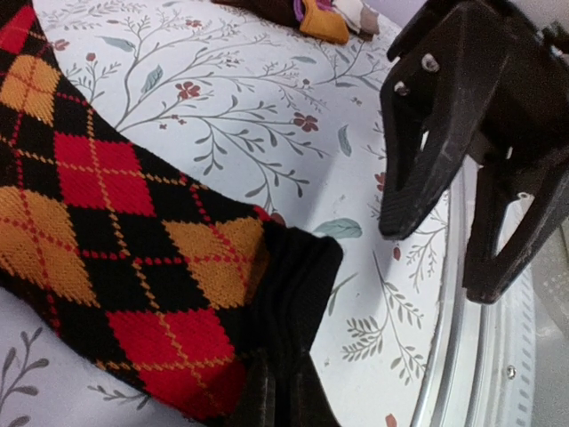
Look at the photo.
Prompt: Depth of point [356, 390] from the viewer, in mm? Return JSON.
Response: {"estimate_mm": 107}

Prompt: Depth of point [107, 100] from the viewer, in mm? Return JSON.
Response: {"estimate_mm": 130}

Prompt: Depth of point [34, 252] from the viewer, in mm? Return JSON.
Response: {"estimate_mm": 73}

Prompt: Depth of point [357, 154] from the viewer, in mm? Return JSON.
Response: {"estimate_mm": 187}

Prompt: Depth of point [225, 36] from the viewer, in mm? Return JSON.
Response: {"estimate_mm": 203}

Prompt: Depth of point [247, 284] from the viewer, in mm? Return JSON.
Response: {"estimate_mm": 103}

